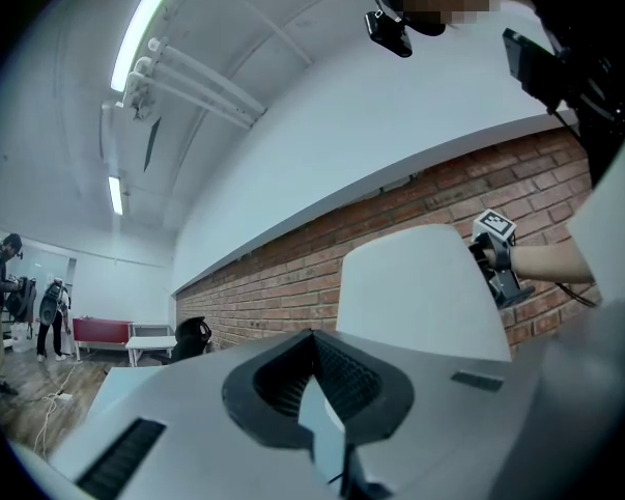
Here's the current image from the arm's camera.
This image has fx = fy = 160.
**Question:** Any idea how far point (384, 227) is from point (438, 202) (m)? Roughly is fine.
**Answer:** 0.21 m.

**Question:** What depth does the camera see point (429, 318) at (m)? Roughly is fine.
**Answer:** 0.09 m.

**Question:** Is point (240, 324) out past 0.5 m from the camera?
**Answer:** Yes.

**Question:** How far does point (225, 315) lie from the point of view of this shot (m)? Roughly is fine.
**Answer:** 1.17 m.

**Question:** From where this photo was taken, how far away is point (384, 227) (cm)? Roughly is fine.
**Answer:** 54 cm.

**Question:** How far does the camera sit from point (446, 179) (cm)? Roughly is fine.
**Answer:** 42 cm.

